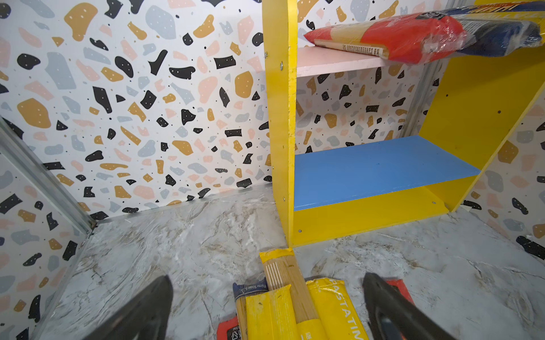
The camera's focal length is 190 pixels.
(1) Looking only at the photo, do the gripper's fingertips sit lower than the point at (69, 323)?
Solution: No.
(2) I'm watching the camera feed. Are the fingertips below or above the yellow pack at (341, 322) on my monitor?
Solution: Above.
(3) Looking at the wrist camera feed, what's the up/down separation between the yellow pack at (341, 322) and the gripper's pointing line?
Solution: Down by 298 millimetres.
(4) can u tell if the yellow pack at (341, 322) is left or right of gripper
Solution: Right.
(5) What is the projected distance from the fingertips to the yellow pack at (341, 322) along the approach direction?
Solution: 145 millimetres.
